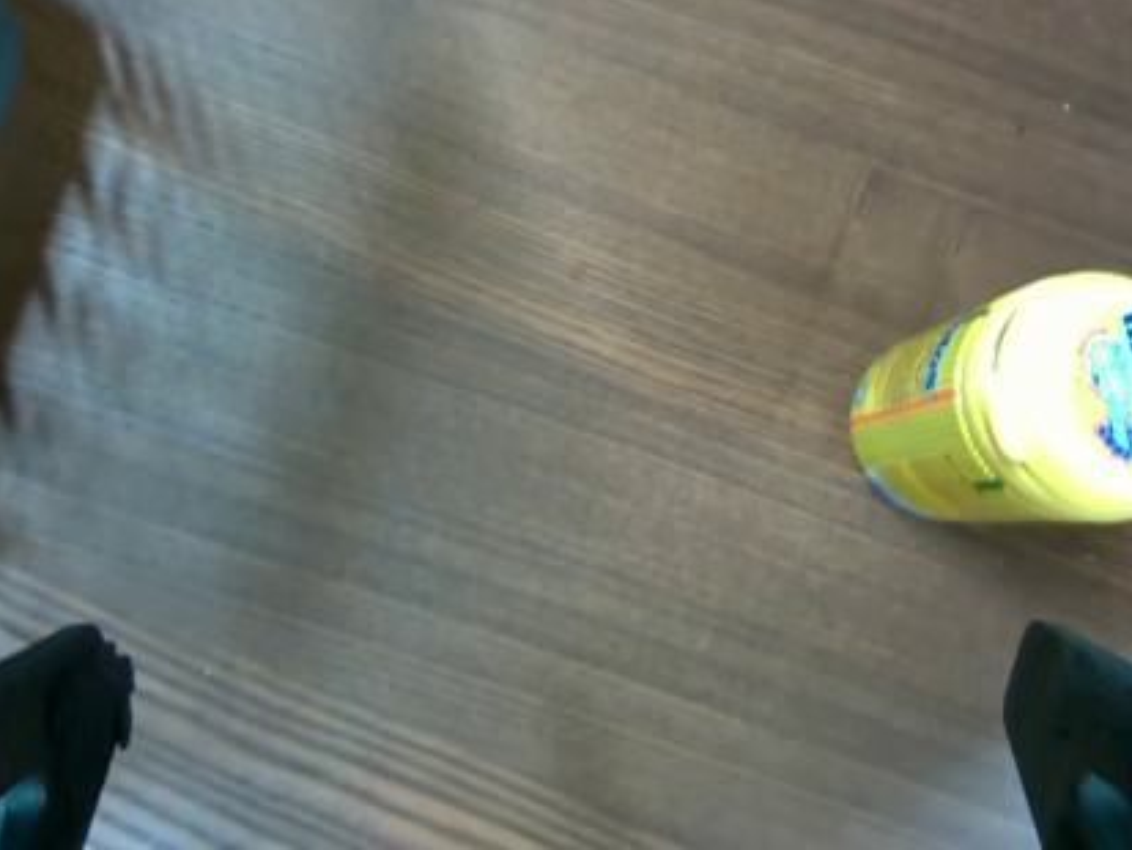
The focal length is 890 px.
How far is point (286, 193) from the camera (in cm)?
28.3
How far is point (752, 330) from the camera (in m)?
0.286
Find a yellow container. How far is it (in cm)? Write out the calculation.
Location: (1042, 412)
Edge pixels: (1040, 283), (1040, 519)
Apparent span = 519 - 283 = 236 px
Real span ≈ 5.4 cm
Depth = focal length × real span / apparent span = 890 × 5.4 / 236 = 20.4 cm
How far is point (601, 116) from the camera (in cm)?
29.6
